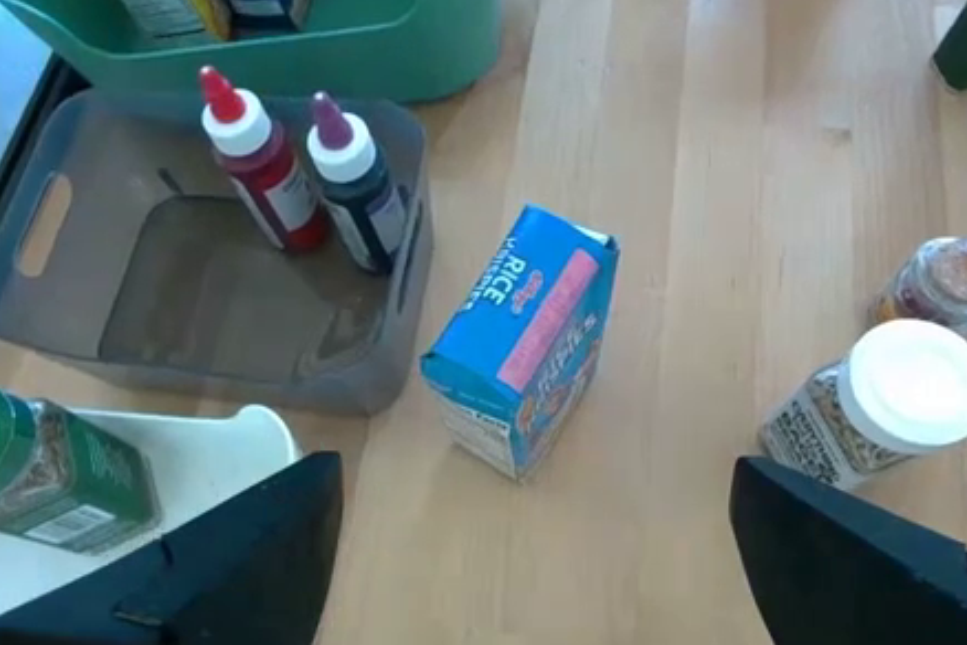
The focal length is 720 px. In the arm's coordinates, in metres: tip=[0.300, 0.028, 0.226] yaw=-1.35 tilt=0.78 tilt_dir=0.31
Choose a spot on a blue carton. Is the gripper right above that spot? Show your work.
Blue carton: at (519, 336)
Where the gripper would land: (540, 618)
Offset right in the picture ≈ -0.003 m
Offset up in the picture ≈ 0.078 m
Picture right, in the arm's axes = (cos(yaw), sin(yaw)) = (cos(-1.35), sin(-1.35)) = (0.219, -0.976)
Picture up, in the arm's axes = (-sin(yaw), cos(yaw)) = (0.976, 0.219)
Move = offset right × picture right + offset up × picture up = -0.003 × (0.219, -0.976) + 0.078 × (0.976, 0.219) = (0.075, 0.020) m
New position = tip + move = (0.300, 0.028) + (0.075, 0.020) = (0.375, 0.048) m
Length of the move = √(0.075² + 0.020²) = 0.078 m
Lined up (within 0.02 m)? 0.078 ≥ 0.02, so no
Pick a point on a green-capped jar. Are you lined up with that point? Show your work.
Green-capped jar: at (34, 462)
Where the gripper would land: (540, 618)
Offset right in the picture ≈ -0.191 m
Offset up in the picture ≈ 0.051 m
Picture right, in the arm's axes = (cos(yaw), sin(yaw)) = (cos(-1.35), sin(-1.35)) = (0.219, -0.976)
Picture up, in the arm's axes = (-sin(yaw), cos(yaw)) = (0.976, 0.219)
Move = offset right × picture right + offset up × picture up = -0.191 × (0.219, -0.976) + 0.051 × (0.976, 0.219) = (0.008, 0.198) m
New position = tip + move = (0.300, 0.028) + (0.008, 0.198) = (0.308, 0.226) m
Length of the move = √(0.008² + 0.198²) = 0.198 m
Lined up (within 0.02 m)? 0.198 ≥ 0.02, so no
